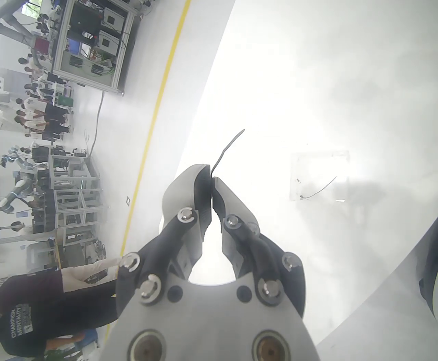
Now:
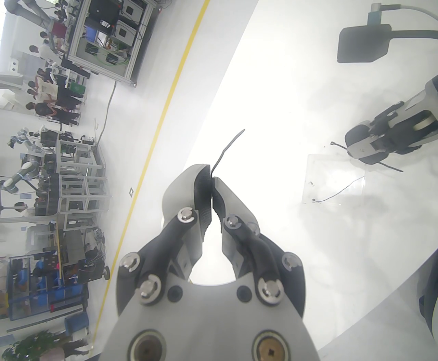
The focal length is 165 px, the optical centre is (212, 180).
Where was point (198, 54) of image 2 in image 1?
[183, 58]
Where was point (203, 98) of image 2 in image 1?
[191, 102]
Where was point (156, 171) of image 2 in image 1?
[151, 177]
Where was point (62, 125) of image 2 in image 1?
[53, 139]
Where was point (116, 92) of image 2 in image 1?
[104, 102]
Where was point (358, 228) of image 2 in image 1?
[346, 221]
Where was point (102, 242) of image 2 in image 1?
[103, 253]
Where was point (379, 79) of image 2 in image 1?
[354, 74]
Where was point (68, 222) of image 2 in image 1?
[67, 237]
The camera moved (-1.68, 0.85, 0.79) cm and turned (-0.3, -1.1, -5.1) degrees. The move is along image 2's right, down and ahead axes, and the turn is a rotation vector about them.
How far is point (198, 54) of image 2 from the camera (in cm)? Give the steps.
Match in image 1: (183, 58)
Lens distortion: small
Corrected for the turn = (183, 58) rotated by (0.3, 1.1, 5.1) degrees = (197, 55)
Parallax in x = 197 - 198 = -1 px, too small to triangulate
Estimated depth: about 165.2 cm
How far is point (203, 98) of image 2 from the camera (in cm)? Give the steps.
Match in image 1: (191, 102)
Lens distortion: small
Corrected for the turn = (191, 102) rotated by (0.3, 1.1, 5.1) degrees = (201, 100)
Parallax in x = 201 - 203 = -2 px, too small to triangulate
Estimated depth: about 157.7 cm
